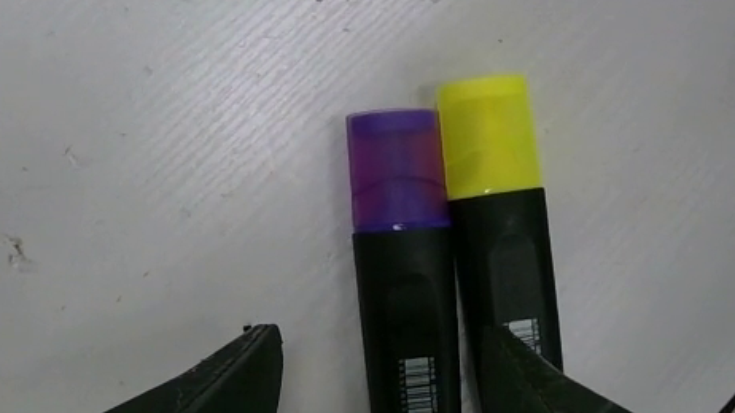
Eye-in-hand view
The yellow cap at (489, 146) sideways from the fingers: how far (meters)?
Approximately 0.030 m right.
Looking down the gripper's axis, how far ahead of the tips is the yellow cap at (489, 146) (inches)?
1.9 in.
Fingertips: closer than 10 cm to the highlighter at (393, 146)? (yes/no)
Yes.
